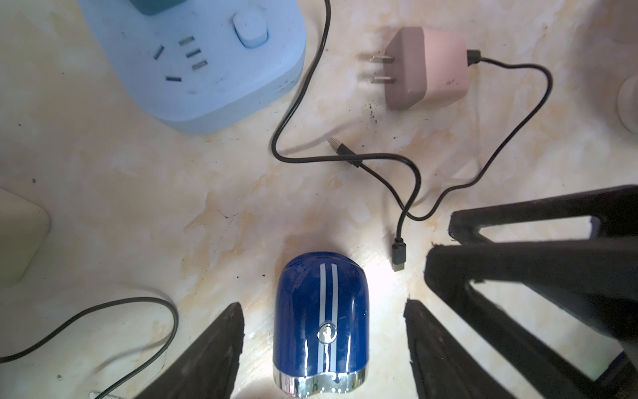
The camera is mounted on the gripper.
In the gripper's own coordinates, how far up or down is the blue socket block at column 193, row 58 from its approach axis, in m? Up: 0.094m.
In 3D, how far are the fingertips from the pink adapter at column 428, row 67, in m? ~0.146m.
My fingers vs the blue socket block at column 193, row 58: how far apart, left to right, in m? Left: 0.065m.
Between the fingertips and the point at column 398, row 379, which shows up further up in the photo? The fingertips.
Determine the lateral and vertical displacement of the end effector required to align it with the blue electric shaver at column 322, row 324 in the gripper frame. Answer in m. Right: 0.001m and down: 0.026m.
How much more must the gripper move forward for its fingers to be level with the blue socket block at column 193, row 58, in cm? ~6.8cm.
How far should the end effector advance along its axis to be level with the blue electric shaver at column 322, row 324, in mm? ~15mm.
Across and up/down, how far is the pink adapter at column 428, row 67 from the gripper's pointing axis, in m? Right: 0.067m and up: 0.090m.
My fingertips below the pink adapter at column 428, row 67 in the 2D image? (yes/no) Yes.
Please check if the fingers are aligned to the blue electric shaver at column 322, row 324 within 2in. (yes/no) Yes.
